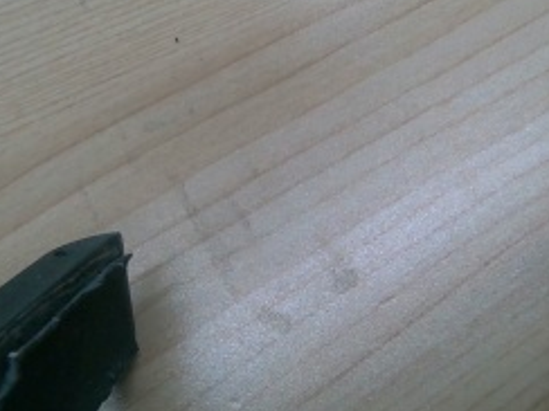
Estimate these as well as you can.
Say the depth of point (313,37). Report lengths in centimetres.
roughly 12.5 centimetres

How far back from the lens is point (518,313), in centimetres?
roughly 9.4 centimetres

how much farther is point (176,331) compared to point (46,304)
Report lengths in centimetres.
roughly 3.2 centimetres

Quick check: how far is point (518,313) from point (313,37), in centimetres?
roughly 8.2 centimetres

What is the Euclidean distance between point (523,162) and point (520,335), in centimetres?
roughly 3.9 centimetres

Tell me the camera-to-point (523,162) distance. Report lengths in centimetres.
roughly 10.7 centimetres

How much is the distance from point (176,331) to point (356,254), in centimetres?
roughly 4.0 centimetres

